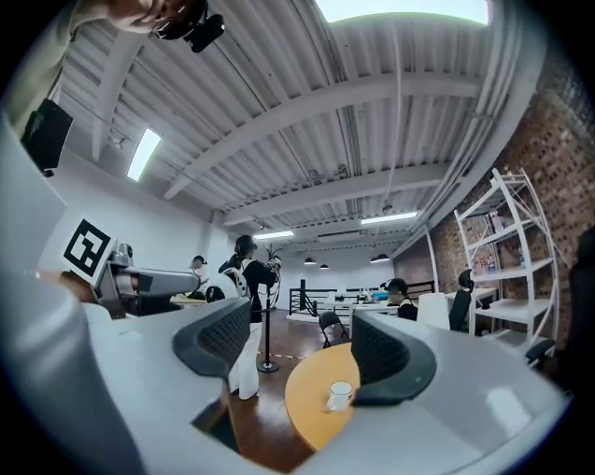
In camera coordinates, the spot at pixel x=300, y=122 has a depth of 1.38 m.
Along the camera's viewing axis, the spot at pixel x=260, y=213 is 2.95 m out.
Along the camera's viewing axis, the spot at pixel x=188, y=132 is 1.32 m out.
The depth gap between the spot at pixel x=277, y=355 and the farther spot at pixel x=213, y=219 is 1.45 m.
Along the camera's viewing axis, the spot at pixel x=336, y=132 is 1.48 m out.
